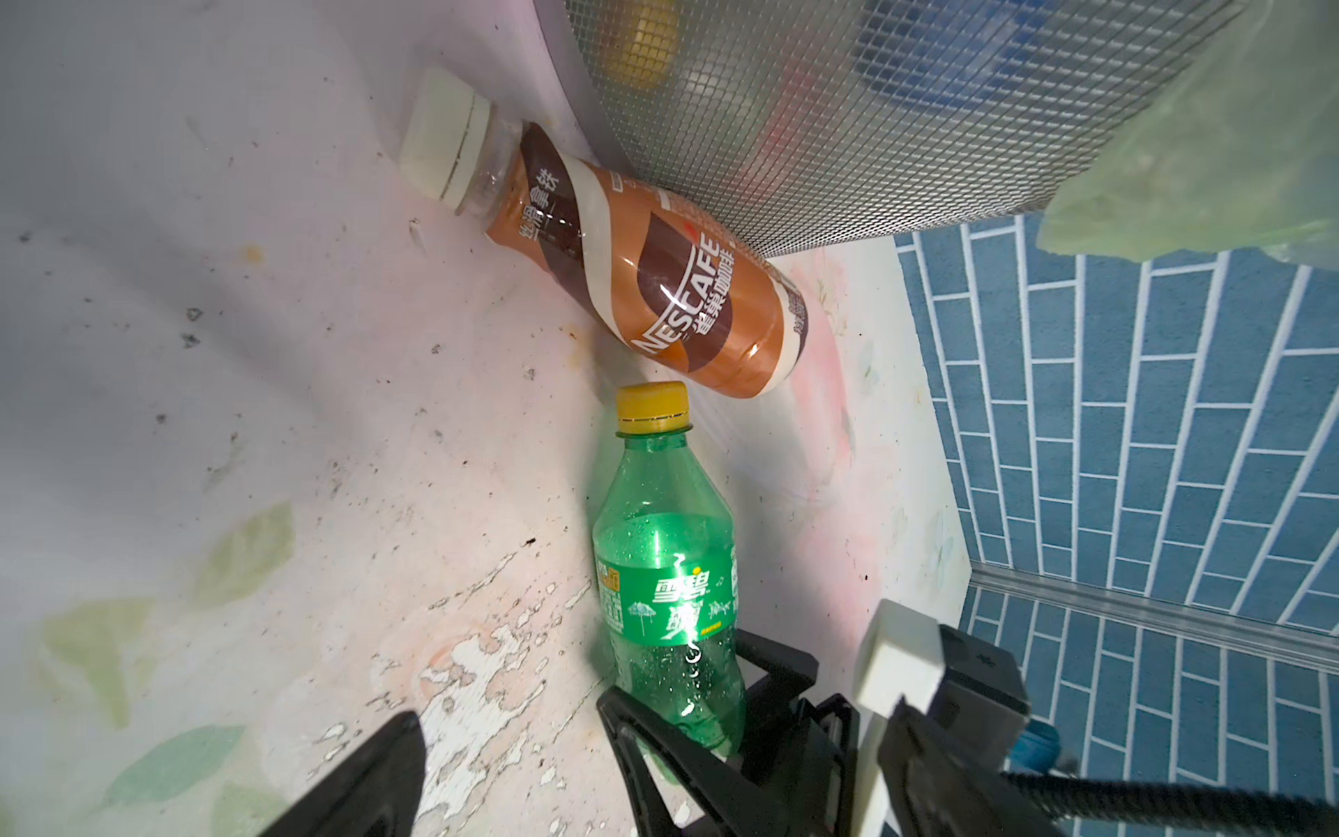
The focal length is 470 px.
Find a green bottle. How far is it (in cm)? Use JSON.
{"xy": [662, 536], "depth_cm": 18.3}
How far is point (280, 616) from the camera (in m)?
0.141
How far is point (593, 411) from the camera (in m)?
0.215
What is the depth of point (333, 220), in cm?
14.2
